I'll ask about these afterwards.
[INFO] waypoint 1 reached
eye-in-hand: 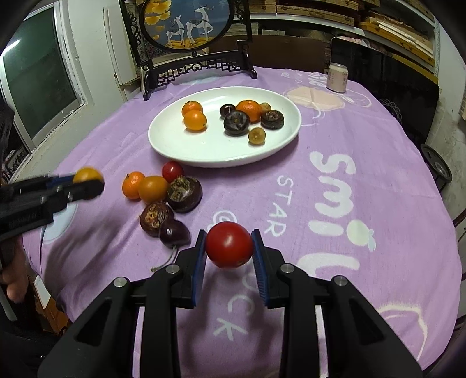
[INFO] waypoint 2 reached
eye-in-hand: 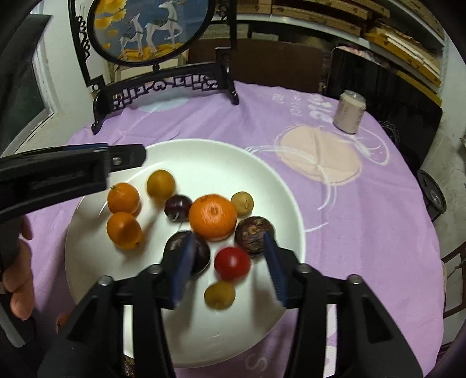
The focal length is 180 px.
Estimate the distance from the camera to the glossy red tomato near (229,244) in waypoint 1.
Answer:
approximately 10.2 cm
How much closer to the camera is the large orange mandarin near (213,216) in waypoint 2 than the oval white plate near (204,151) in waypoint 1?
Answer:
10.1 cm
